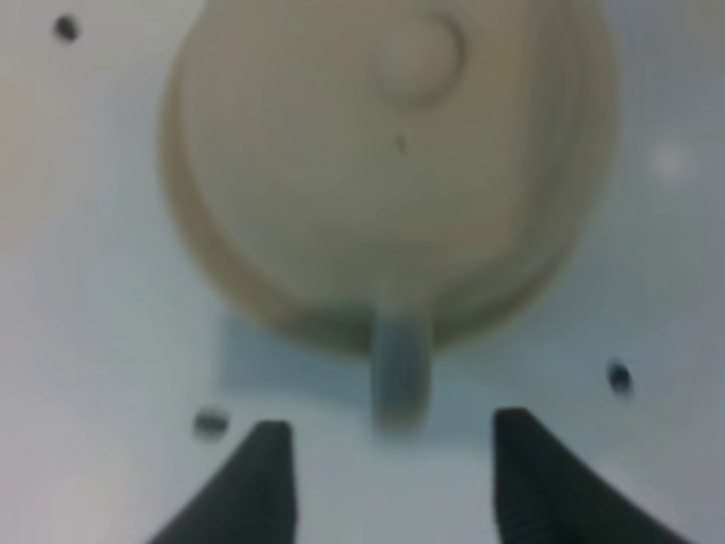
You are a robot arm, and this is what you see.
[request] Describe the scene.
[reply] A blurry view looks down on a round beige vessel with a knob on top and a narrow part sticking out towards the gripper. It sits on a pale surface with a few small dark spots. Two dark gripper fingers show at the bottom edge.
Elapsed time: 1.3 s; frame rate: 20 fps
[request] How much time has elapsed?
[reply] The elapsed time is 1.3 s.
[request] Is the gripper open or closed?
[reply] The gripper is open, with its fingers apart.
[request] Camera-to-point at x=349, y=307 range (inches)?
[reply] 7.7 inches
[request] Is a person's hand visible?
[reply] No, there isn't one.
